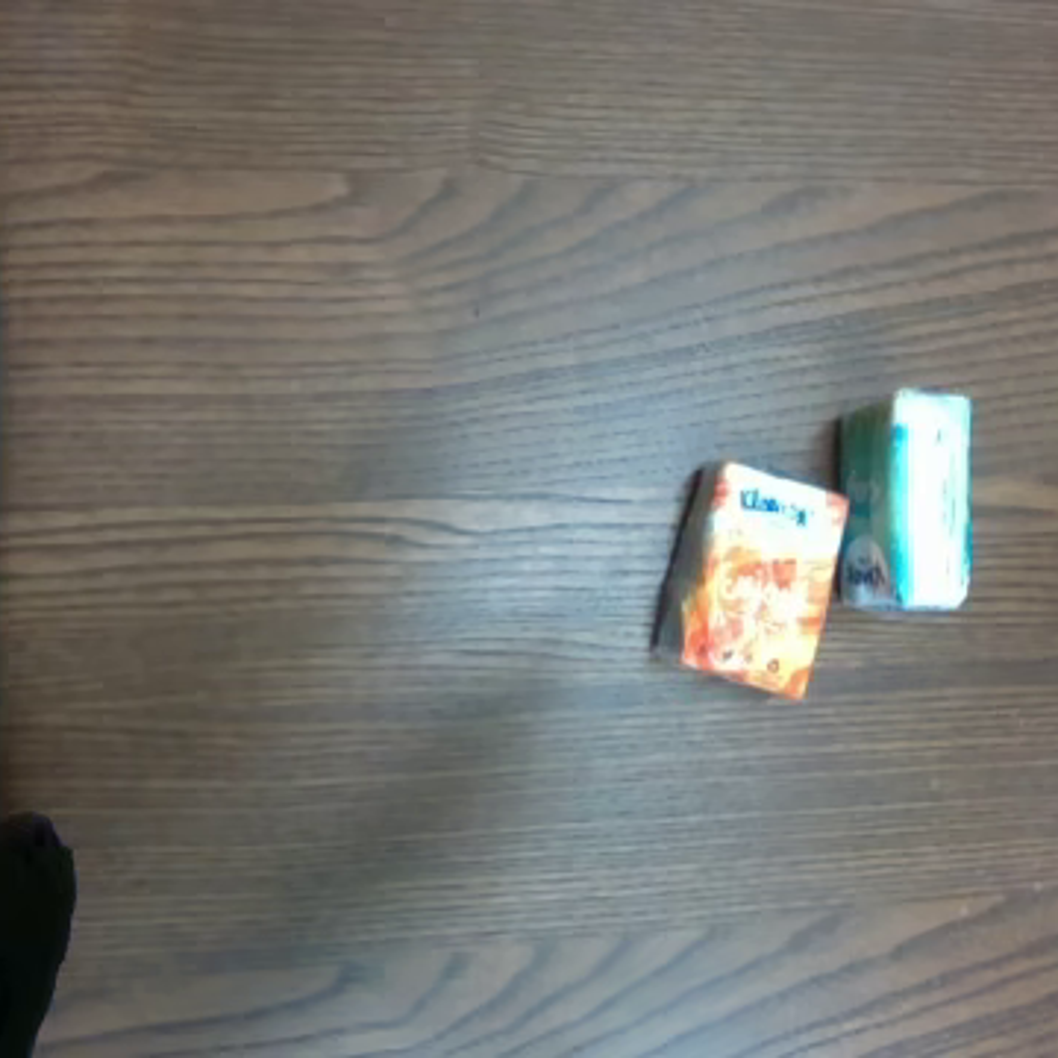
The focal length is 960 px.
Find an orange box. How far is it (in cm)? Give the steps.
Location: (759, 548)
Edge pixels: (725, 676), (782, 481)
Size in pixels = √((782 − 725)² + (676 − 481)²) = 203 px
True size ≈ 7.2 cm
Depth = focal length × true size ÷ size in pixels = 960 × 7.2 ÷ 203 = 34.0 cm
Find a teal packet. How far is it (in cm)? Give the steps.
Location: (909, 436)
Edge pixels: (905, 392), (905, 606)
Size in pixels = 606 − 392 = 214 px
True size ≈ 7.3 cm
Depth = focal length × true size ÷ size in pixels = 960 × 7.3 ÷ 214 = 32.7 cm
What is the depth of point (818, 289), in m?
0.376
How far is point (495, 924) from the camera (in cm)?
34.1
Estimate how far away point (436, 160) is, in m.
0.357
